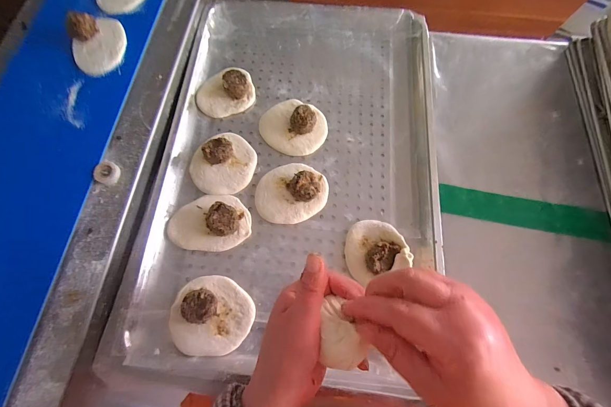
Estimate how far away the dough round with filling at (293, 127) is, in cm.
45.1
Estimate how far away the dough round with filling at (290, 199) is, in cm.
41.2
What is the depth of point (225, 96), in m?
0.457
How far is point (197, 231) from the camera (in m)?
0.383
